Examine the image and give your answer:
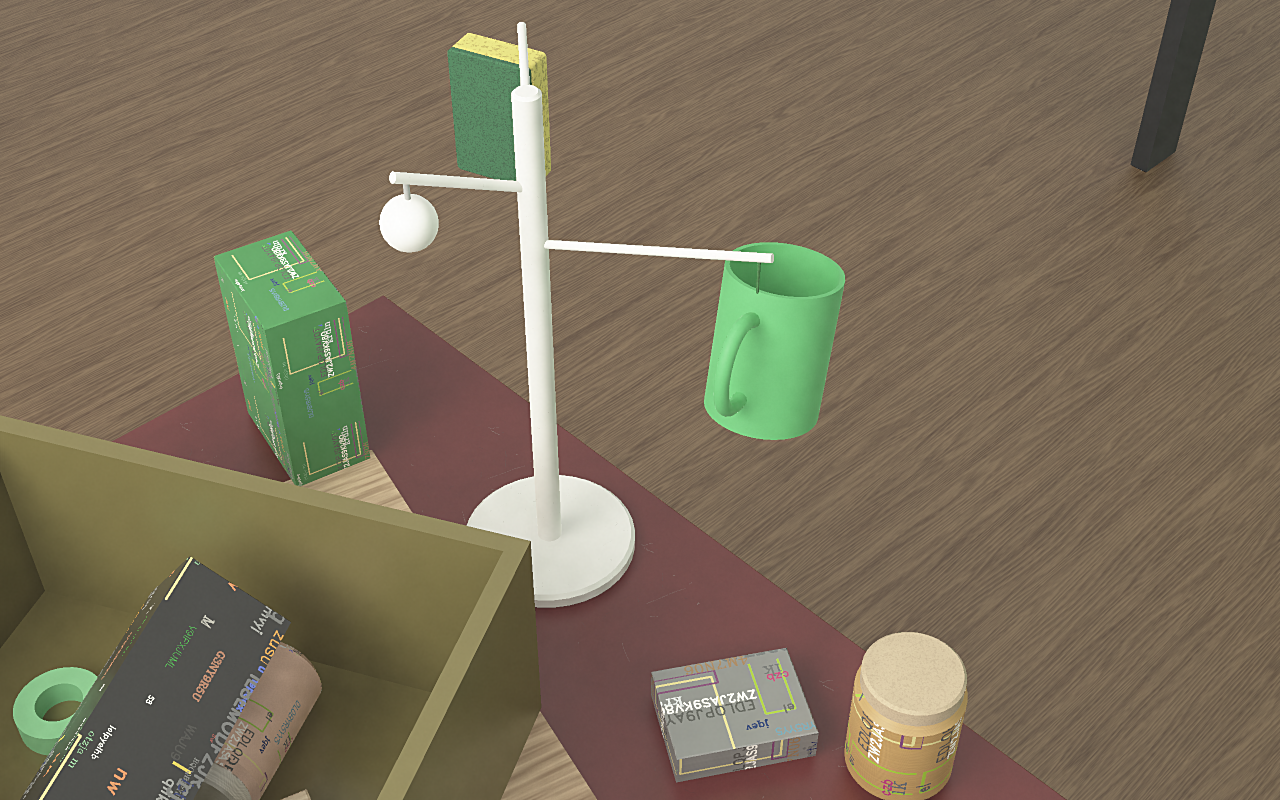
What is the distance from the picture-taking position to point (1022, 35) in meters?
3.37

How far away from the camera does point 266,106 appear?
315.8 centimetres

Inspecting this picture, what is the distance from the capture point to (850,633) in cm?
217.1

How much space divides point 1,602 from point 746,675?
530 mm

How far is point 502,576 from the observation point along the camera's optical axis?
3.193ft

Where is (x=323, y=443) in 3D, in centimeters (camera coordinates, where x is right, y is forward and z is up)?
(-24.9, 125.4, -3.4)

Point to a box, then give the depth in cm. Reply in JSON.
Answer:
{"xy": [733, 714], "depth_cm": 107.4}

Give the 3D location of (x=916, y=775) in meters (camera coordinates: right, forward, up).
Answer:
(0.178, 1.027, -0.242)

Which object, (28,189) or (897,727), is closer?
(897,727)

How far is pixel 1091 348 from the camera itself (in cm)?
261.5

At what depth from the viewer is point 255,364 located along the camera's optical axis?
1.23 meters

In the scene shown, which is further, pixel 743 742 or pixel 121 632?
pixel 121 632

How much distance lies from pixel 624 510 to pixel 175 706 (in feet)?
1.33

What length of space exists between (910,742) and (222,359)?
1.82 meters

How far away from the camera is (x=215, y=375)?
8.403ft

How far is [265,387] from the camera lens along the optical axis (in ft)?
4.04

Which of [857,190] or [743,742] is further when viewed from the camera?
[857,190]

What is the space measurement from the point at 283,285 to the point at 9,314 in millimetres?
1679
